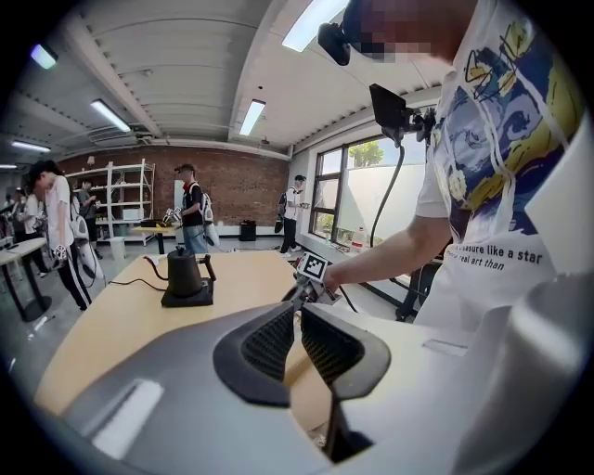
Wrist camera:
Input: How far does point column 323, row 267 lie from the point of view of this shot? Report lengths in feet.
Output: roughly 1.3 feet
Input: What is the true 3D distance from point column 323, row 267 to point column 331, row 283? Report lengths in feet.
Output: roughly 0.2 feet
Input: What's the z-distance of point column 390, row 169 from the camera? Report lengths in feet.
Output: roughly 6.2 feet
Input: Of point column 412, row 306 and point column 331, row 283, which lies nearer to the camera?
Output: point column 331, row 283
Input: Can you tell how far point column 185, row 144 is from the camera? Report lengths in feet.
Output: roughly 8.2 feet
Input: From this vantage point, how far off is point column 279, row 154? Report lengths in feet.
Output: roughly 12.0 feet
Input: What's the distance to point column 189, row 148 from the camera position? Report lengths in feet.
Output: roughly 8.8 feet
